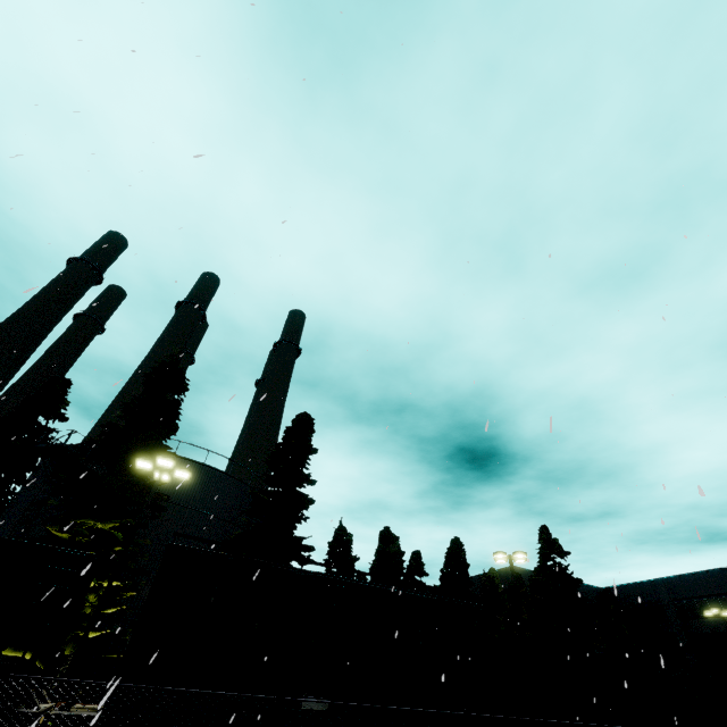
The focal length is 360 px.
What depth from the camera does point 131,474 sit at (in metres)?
21.0

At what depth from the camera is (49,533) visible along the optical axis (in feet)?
54.5

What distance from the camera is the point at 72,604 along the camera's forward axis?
9.38m

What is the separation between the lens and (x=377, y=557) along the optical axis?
42000 mm

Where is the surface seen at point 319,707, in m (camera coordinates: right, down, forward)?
(-2.80, 22.01, 23.28)

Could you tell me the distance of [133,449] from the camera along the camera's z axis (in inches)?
857

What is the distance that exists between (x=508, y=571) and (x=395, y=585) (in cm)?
1604

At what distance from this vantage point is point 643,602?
1784 inches

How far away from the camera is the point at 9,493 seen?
23.9 metres

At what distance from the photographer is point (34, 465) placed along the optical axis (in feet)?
82.3

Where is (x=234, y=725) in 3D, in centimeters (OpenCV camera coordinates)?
(-306, 859, 863)

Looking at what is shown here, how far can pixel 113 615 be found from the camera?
1856cm

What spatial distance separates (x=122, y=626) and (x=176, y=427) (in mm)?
10562

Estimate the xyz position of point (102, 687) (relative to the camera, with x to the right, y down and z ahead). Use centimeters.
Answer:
(-1277, 1589, 1781)
